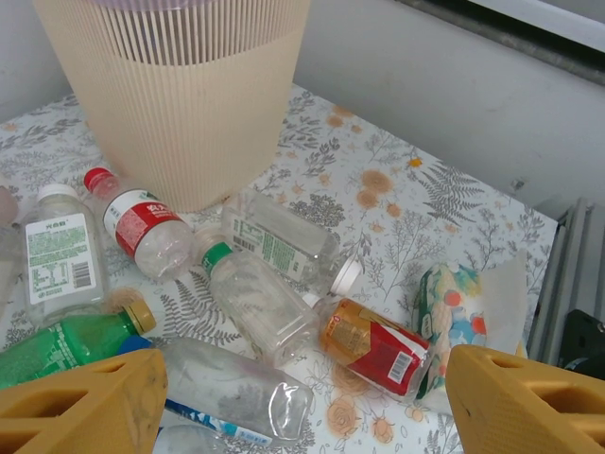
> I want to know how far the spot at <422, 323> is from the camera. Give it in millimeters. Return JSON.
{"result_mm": 392}
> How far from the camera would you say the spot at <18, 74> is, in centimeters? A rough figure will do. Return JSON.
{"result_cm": 54}
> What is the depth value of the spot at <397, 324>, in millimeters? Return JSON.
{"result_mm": 338}
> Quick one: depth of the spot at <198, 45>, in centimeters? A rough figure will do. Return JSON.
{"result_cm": 29}
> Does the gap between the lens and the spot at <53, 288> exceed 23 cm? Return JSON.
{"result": true}
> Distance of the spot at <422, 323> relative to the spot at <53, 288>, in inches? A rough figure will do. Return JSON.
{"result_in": 14}
